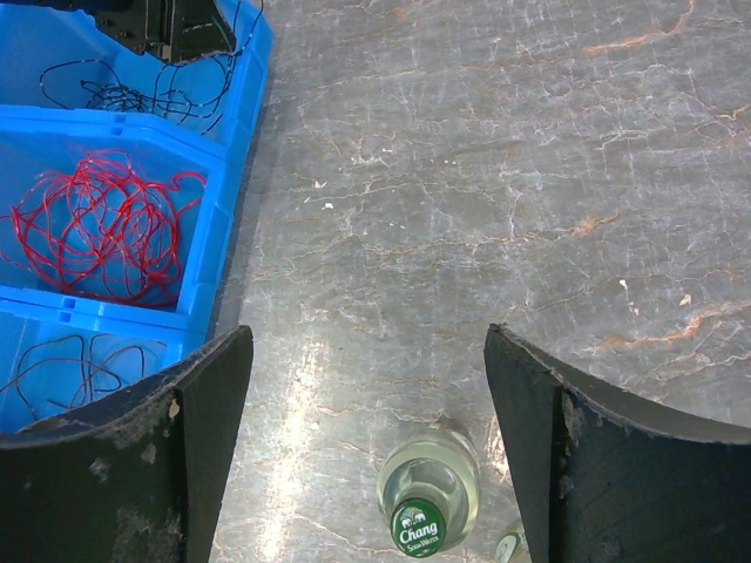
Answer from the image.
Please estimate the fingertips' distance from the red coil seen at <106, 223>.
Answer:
442 millimeters.
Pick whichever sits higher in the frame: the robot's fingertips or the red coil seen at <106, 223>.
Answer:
The red coil seen at <106, 223>.
